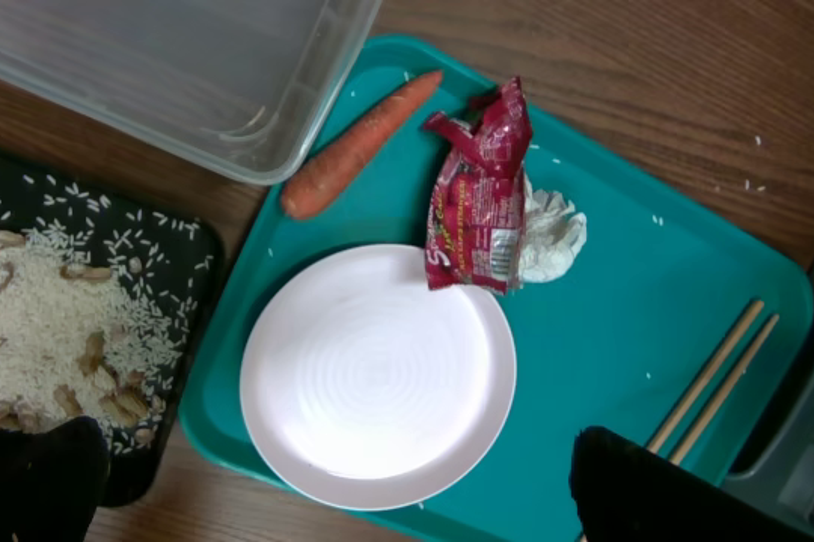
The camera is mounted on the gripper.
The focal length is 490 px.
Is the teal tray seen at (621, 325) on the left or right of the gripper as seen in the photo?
I'm going with right.
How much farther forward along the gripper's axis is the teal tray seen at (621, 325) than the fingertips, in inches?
9.6 inches forward.
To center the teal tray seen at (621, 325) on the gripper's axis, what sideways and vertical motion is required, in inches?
You'd move 8.4 inches right and 5.0 inches down.
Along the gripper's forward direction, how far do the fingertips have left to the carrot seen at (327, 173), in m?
It's 0.218 metres.
